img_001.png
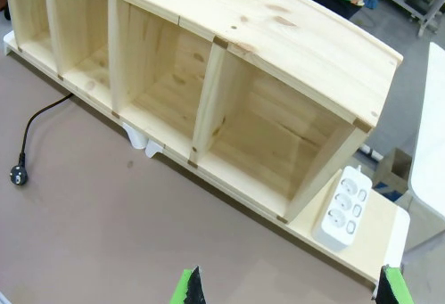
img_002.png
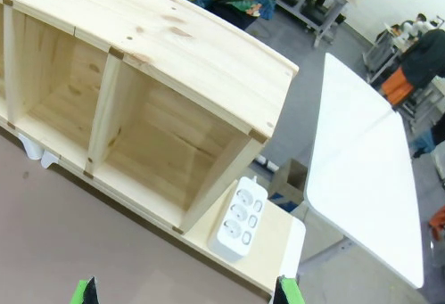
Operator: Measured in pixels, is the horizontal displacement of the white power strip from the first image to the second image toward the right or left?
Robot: left
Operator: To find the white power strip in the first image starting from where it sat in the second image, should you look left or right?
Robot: right
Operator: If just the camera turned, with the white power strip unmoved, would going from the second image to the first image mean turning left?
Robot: yes
